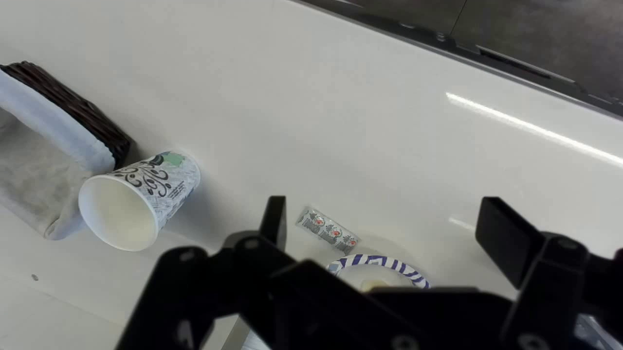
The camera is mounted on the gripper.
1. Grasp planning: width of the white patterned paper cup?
Something like 80 millimetres.
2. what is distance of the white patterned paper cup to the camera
Its depth is about 371 millimetres.
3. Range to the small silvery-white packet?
445 millimetres.
